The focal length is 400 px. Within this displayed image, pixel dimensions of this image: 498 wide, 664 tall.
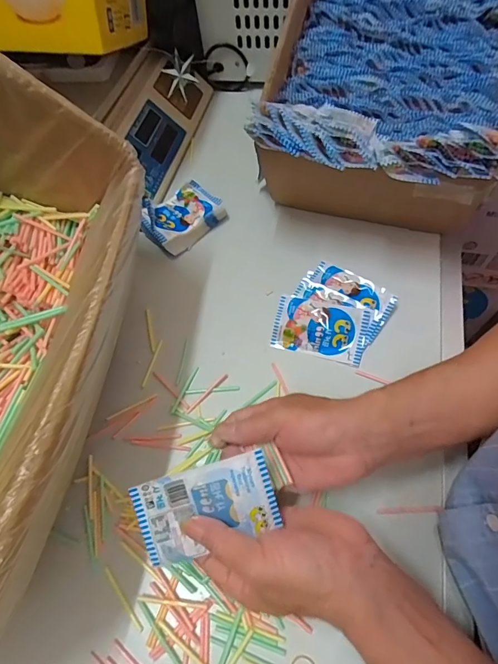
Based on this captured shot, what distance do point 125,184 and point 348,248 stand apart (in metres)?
0.308

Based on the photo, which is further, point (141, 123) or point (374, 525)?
point (141, 123)

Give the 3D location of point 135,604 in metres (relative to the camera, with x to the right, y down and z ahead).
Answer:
(-0.102, 0.245, 0.359)

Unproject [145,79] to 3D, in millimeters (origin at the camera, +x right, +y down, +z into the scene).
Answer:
(-160, -388, 615)

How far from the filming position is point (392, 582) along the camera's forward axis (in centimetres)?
26.0

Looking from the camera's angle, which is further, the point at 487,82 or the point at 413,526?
the point at 487,82

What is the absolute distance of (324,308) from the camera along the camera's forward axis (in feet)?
1.529

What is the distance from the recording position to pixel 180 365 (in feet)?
1.530

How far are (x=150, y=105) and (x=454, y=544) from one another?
68.1 cm

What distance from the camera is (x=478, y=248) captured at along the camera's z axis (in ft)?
2.411

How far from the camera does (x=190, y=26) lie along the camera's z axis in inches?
25.57

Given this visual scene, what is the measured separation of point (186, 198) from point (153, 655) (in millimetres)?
515

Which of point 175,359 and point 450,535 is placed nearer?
point 450,535

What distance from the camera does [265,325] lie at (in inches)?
19.04

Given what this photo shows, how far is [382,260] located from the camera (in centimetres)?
53.2

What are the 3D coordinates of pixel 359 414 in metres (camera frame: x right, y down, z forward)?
(0.087, 0.065, 0.316)

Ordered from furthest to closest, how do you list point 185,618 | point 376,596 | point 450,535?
point 185,618, point 450,535, point 376,596

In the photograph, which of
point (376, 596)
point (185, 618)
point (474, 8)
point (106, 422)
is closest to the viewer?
point (376, 596)

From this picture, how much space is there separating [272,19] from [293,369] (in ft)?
1.846

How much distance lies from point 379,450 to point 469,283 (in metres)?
0.644

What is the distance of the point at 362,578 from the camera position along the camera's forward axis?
254 mm

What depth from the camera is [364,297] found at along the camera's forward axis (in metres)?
0.473

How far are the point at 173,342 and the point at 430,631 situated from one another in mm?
356
